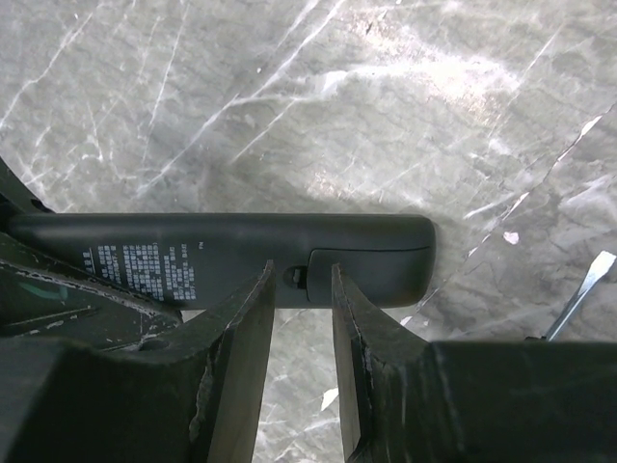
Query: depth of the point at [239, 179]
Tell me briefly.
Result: Around 24 centimeters.
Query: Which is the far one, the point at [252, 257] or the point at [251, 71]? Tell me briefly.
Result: That's the point at [251, 71].
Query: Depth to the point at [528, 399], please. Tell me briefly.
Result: Roughly 3 centimeters.
